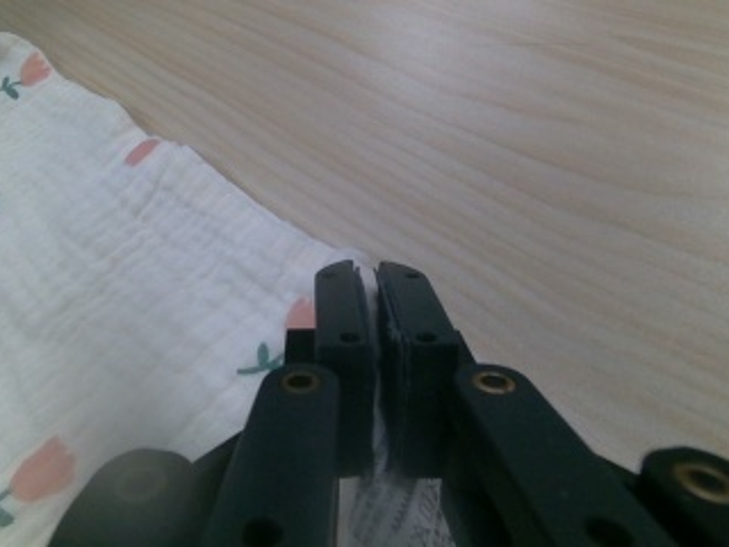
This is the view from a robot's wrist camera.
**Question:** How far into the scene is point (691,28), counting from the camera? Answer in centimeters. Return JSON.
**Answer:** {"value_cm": 18.7}

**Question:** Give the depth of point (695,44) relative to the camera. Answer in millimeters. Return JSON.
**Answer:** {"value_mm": 182}

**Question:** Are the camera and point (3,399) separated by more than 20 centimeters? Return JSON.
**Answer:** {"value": false}

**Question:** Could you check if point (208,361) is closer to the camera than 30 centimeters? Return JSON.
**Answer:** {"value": true}

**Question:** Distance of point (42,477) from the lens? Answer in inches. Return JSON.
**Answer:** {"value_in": 4.6}

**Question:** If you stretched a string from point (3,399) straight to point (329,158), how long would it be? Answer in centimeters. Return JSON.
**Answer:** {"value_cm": 12.2}

